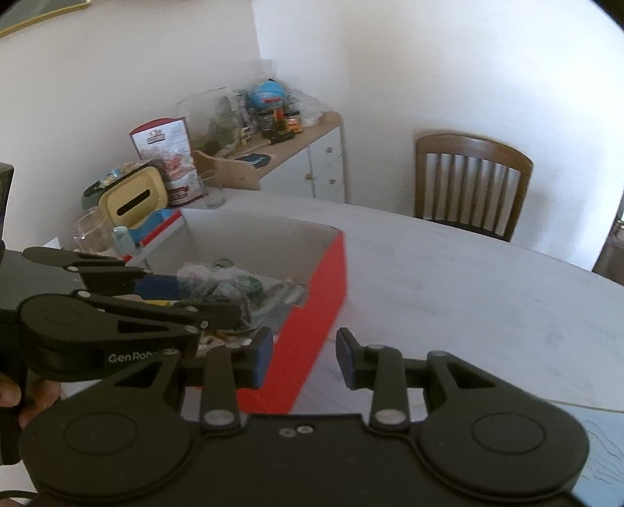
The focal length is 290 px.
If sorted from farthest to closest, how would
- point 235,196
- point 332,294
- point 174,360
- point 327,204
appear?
point 235,196, point 327,204, point 332,294, point 174,360

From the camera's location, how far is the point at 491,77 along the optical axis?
0.700 metres

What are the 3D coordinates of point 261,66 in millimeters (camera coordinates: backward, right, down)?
(-1037, -194, -865)

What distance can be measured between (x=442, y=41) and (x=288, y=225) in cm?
95.1

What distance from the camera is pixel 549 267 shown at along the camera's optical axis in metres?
0.377

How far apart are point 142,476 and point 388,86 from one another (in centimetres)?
118.6

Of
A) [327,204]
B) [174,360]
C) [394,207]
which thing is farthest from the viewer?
[394,207]

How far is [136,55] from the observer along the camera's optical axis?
1.872 ft

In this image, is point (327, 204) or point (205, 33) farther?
point (205, 33)

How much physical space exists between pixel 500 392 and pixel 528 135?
115.7 centimetres

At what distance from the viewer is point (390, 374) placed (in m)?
0.076

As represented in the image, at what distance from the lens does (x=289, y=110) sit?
98.8 centimetres

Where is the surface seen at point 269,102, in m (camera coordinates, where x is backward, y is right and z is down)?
(-1.008, -0.143, -0.639)

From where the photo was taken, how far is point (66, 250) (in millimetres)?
159

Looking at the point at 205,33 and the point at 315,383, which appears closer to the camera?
the point at 315,383

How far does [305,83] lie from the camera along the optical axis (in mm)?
1048

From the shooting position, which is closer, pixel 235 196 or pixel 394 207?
pixel 235 196

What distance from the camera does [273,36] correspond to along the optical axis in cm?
94.6

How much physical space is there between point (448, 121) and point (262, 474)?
116.4cm

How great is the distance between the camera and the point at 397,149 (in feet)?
3.517

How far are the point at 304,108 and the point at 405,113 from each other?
39.3 cm

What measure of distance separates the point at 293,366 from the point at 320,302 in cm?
7.4

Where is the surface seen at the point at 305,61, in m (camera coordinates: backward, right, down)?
(-0.979, 0.000, -0.837)
